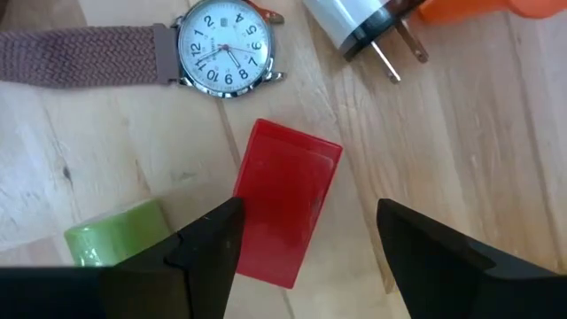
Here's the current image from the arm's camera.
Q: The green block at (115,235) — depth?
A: 10.2 centimetres
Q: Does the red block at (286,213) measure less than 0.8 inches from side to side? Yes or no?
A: No
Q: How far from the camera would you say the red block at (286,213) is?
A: 11.0 centimetres
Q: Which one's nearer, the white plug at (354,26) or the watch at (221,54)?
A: The white plug
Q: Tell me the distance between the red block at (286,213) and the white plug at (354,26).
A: 6.9 centimetres
